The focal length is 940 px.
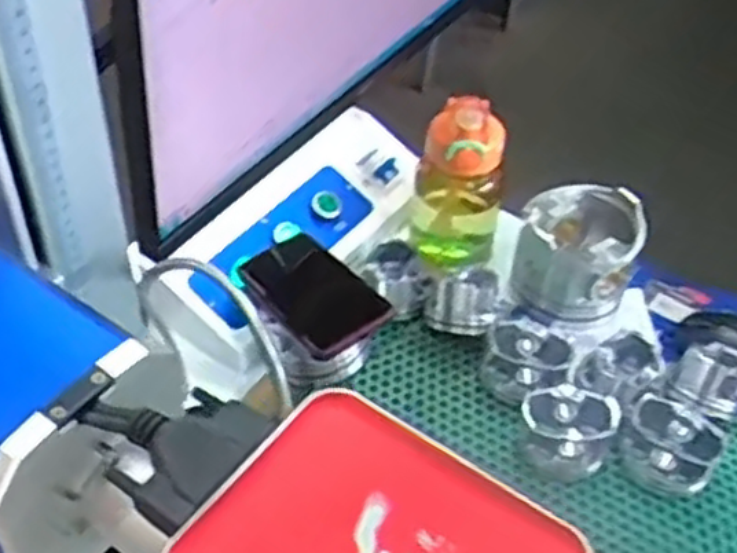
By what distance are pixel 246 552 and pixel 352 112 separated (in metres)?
0.753

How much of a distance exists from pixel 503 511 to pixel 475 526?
0.039ft

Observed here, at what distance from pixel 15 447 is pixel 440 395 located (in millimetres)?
528

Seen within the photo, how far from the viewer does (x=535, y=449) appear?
78.6cm

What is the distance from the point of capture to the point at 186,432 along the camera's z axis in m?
0.356

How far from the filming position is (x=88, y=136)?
0.518 metres

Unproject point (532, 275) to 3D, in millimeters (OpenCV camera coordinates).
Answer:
(161, -1, 925)

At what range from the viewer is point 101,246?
57.4 centimetres

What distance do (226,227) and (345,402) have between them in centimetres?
78.4

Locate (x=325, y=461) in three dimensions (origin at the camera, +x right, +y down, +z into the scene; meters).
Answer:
(-0.016, 0.067, 0.342)

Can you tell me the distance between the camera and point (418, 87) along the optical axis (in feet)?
8.402

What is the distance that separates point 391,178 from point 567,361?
1.022 feet

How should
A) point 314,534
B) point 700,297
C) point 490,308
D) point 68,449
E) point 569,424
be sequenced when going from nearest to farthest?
point 314,534 → point 68,449 → point 569,424 → point 490,308 → point 700,297

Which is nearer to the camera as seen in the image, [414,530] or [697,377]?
[414,530]

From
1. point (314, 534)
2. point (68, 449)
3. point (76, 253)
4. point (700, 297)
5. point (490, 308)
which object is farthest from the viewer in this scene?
point (700, 297)

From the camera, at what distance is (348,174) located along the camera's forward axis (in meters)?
1.009

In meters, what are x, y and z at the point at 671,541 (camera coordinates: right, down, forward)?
(0.240, 0.210, 0.750)

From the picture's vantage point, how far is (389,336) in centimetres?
88.8

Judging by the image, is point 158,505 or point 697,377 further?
point 697,377

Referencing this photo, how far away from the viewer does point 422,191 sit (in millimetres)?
979

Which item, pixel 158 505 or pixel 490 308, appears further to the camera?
pixel 490 308

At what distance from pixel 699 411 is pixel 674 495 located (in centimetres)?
8.7

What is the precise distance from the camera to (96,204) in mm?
552
